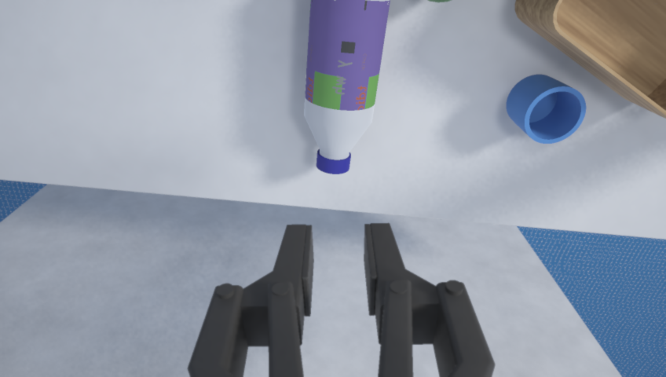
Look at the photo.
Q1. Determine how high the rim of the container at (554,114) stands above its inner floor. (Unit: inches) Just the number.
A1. 1.5

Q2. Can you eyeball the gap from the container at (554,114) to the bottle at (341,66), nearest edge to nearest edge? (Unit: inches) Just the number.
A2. 4.8

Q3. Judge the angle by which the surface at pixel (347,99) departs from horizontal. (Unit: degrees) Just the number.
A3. 8

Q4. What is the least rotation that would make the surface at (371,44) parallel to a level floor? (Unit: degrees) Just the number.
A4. 38

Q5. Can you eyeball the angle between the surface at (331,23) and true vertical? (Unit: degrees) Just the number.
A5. 64

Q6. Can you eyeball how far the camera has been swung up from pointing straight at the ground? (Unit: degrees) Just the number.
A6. 30

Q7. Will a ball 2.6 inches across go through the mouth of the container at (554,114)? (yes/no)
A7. no

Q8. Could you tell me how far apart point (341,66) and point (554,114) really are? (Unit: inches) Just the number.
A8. 8.0

